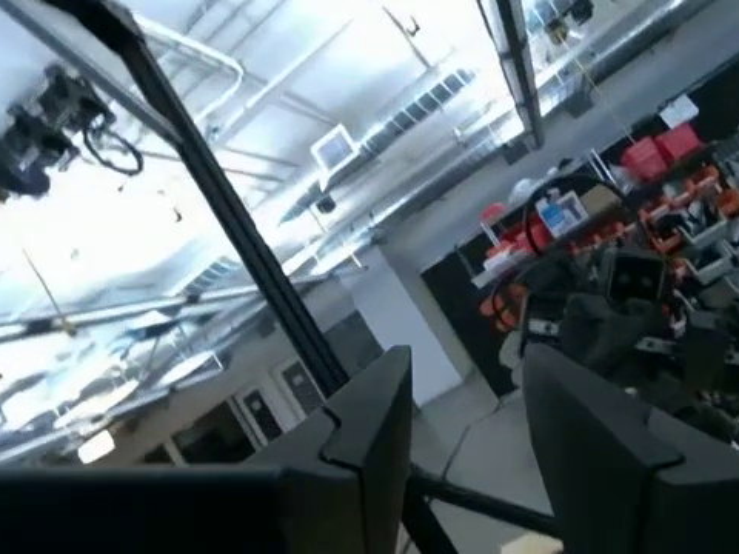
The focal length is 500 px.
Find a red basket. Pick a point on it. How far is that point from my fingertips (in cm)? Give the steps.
Where the fingertips would meet: pixel (467, 364), depth ≈ 10.9 cm
Red basket: pixel (642, 160), depth ≈ 207.6 cm
Ahead = object depth - fingertip depth = 207.6 - 10.9 = 196.7 cm
Right of the fingertips ≈ 93.1 cm
Down from the fingertips ≈ -51.9 cm
Total distance = √(ahead² + right² + down²) = √(196.7² + 93.1² + (-51.9)²) = 223.7 cm
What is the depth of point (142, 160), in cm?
271.0
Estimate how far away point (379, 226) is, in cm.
496.7
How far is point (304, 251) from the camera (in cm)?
473.4
